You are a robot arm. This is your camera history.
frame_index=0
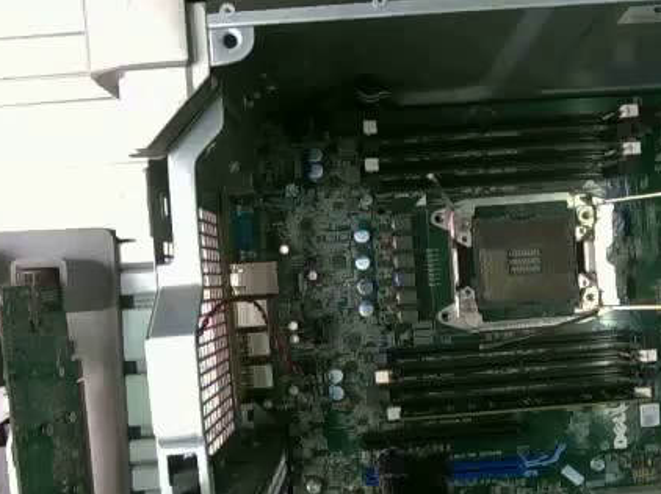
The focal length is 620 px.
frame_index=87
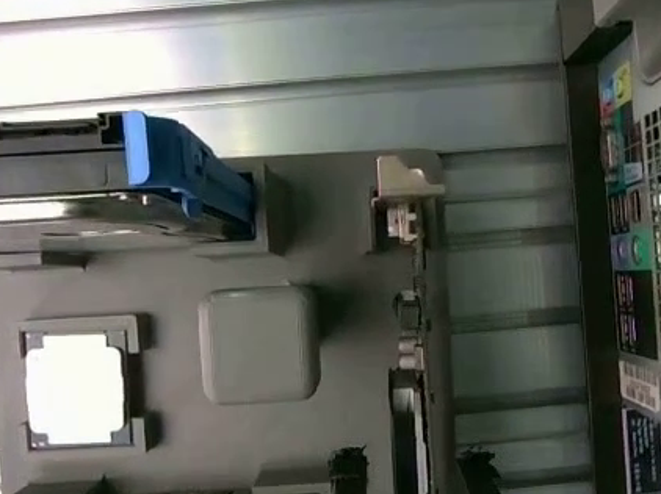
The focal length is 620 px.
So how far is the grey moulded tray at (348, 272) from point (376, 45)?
11.0cm
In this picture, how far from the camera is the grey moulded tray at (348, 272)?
29.3cm
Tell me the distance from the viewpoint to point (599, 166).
27.7cm
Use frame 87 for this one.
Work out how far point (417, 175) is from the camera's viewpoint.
17.3cm
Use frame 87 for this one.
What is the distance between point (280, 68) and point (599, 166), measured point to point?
15.7cm
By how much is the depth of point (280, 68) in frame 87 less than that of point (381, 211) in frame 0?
4.6cm
